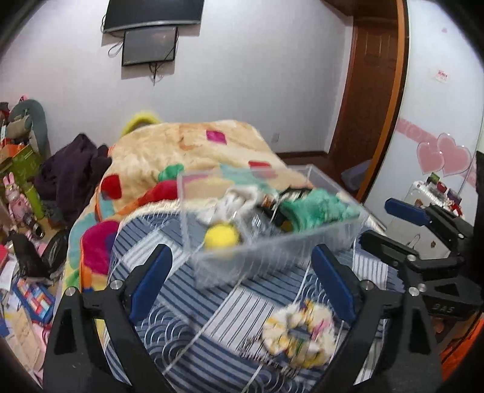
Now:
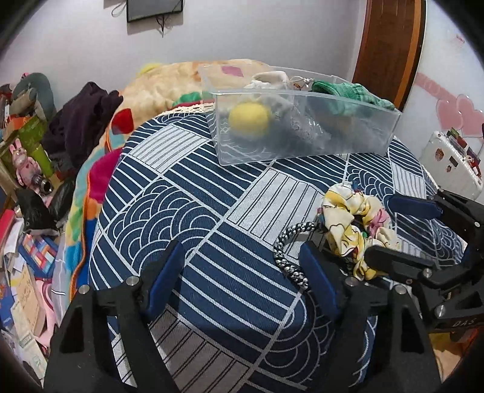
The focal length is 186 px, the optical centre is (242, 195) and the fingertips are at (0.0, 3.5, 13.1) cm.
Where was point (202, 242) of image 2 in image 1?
[186, 348]
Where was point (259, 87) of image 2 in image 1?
[231, 206]
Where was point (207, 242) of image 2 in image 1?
[190, 348]
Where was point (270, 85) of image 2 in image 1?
[242, 203]
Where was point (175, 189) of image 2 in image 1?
[164, 307]
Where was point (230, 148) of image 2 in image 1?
[206, 269]
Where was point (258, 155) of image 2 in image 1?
[228, 275]
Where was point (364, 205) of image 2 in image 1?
[306, 319]
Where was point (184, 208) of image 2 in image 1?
[173, 324]
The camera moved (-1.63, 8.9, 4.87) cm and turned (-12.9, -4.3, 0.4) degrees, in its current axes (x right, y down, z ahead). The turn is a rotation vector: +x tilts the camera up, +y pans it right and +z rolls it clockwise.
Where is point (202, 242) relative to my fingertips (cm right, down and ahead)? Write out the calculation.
Same point in image 1: (186, 348)
Lens distortion: too large to triangulate
Depth by eye ≈ 12.2 cm
Right of the camera = (x - centre x) * depth / focal length = (202 - 242) * 12.2 / 186 = -2.6 cm
Down from the camera = (y - centre y) * depth / focal length = (242 - 195) * 12.2 / 186 = 3.1 cm
From the fingertips = (right, down, depth) - fingertips = (-2.6, 3.1, 12.2) - (0.0, 3.5, 13.1) = (-2.6, -0.4, -0.9) cm
Between the fingers? maybe
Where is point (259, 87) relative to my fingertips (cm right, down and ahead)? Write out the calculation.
Same point in image 1: (231, 206)
Lens distortion: too large to triangulate
Depth by eye ≈ 19.2 cm
Right of the camera ≈ 2.0 cm
Down from the camera ≈ -12.7 cm
From the fingertips = (right, down, depth) - fingertips = (2.0, -12.7, 19.2) - (0.0, 3.5, 13.1) = (2.0, -16.2, 6.1) cm
Between the fingers? no
